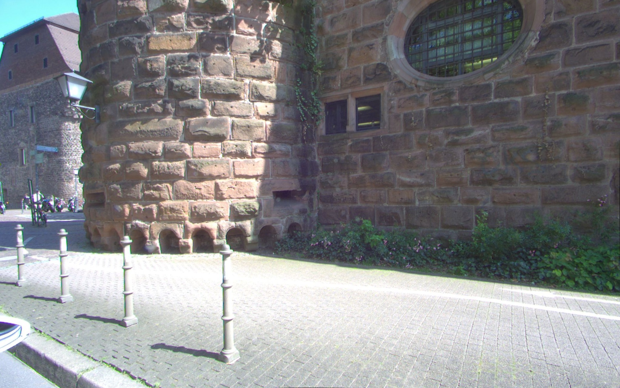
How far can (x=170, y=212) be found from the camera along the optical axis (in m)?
6.74

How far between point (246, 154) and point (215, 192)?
40.4 inches

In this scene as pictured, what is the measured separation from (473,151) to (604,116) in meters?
1.98

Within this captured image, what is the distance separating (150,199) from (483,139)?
693cm

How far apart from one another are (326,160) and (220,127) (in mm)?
2679

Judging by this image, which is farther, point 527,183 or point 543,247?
point 527,183

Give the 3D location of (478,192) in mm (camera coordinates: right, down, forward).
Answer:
(3312, -131, 6234)

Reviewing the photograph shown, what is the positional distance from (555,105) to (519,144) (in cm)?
81

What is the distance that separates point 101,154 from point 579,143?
31.3 ft

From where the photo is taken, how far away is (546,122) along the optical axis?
5699mm

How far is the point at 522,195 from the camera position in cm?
588

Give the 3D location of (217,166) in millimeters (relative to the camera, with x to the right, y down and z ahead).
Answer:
(-1978, -690, 6771)

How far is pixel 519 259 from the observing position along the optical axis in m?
5.18

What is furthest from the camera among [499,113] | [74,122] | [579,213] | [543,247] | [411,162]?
[74,122]

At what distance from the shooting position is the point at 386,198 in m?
7.23

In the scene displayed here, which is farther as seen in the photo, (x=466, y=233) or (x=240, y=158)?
(x=240, y=158)

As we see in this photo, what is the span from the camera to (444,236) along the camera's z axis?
21.5ft

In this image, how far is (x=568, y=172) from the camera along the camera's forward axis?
18.2 feet

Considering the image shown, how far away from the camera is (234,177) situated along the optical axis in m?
6.91

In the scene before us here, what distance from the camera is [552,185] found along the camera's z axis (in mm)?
5660

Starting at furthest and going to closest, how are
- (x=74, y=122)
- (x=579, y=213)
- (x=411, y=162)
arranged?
1. (x=74, y=122)
2. (x=411, y=162)
3. (x=579, y=213)

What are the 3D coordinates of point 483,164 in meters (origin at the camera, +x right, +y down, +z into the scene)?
(3.40, -0.66, 6.20)

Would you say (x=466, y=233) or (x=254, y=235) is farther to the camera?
(x=254, y=235)
